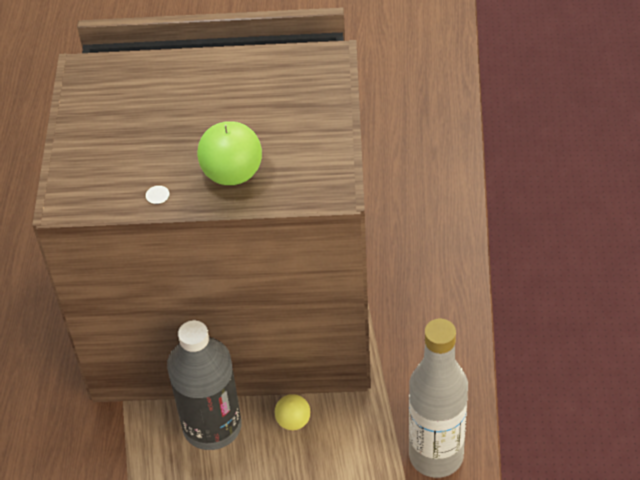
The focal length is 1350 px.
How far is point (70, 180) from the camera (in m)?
1.36
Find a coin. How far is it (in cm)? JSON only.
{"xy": [157, 195], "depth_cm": 133.6}
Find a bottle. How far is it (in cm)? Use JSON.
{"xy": [437, 404], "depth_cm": 136.6}
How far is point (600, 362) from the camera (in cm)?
240.5
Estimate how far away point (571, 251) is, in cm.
256.8
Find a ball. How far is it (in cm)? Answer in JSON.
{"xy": [292, 412], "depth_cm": 149.4}
